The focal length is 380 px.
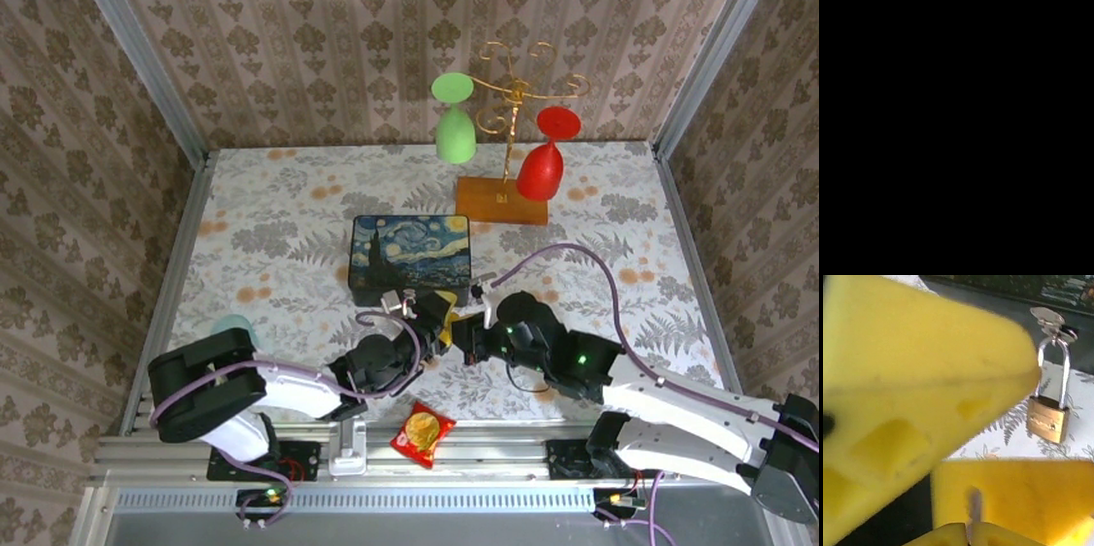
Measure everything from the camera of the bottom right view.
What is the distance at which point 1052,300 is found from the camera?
21.2 cm

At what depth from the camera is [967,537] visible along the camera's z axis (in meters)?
0.082

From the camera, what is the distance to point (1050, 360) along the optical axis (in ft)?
0.969

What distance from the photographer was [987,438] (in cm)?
29.9

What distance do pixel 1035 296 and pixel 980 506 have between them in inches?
5.64

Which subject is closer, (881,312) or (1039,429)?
(881,312)

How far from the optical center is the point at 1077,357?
25.7cm

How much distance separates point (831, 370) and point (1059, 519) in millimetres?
84

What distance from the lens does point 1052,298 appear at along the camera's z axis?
21.3 centimetres

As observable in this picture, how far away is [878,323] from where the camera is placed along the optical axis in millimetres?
57

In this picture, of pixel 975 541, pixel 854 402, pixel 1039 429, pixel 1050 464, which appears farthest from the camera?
pixel 1039 429

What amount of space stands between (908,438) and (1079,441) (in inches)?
8.81

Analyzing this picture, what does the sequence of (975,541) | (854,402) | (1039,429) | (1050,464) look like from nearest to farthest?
(854,402), (975,541), (1050,464), (1039,429)

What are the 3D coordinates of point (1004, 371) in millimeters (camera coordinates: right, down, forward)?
(7, -6, 60)

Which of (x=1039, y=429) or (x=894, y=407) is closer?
(x=894, y=407)

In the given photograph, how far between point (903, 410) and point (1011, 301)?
0.194m

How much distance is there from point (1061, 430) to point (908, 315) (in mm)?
212

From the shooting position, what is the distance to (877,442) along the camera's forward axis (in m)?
0.056

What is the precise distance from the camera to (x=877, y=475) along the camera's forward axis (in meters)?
0.059

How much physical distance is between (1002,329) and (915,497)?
0.085 meters

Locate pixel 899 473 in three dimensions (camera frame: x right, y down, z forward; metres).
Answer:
(-0.009, 0.010, 0.061)

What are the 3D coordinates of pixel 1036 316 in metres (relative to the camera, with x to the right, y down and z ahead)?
(0.047, -0.057, 0.227)

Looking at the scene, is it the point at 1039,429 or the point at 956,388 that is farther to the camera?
the point at 1039,429
